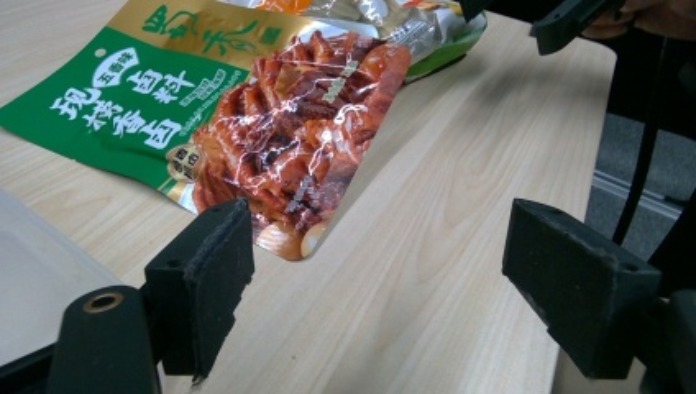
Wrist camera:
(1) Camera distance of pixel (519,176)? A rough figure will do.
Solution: 24 centimetres
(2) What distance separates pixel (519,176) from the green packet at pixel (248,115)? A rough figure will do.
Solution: 18 centimetres
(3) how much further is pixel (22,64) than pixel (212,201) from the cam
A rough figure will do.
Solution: 8 centimetres
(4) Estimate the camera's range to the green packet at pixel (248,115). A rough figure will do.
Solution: 22 centimetres
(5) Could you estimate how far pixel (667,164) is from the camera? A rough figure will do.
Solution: 127 centimetres
